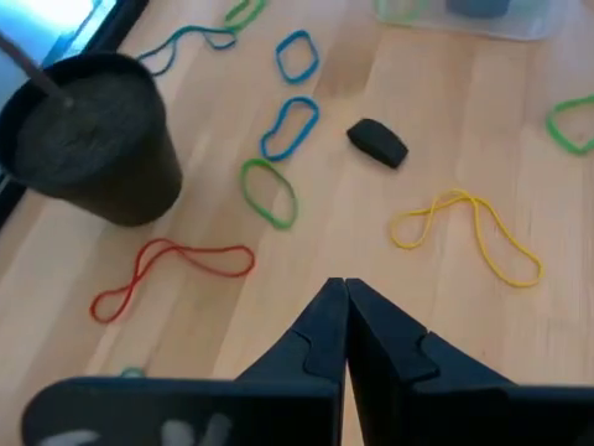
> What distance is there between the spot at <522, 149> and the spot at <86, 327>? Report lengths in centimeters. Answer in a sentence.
The straight-line distance between the spot at <522, 149> and the spot at <86, 327> is 38.1 centimeters.
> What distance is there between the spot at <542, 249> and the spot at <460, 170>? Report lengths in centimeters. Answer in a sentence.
The straight-line distance between the spot at <542, 249> and the spot at <460, 170> is 8.6 centimeters.
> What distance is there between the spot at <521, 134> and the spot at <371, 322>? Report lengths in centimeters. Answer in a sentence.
The straight-line distance between the spot at <521, 134> and the spot at <371, 322> is 32.9 centimeters.
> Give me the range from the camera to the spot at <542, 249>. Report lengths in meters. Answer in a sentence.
Along the camera's viewing axis, the spot at <542, 249> is 0.293 meters out.
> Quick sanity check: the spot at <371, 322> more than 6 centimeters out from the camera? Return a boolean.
true
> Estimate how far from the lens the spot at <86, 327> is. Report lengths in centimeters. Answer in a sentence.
The distance between the lens and the spot at <86, 327> is 30.9 centimeters.
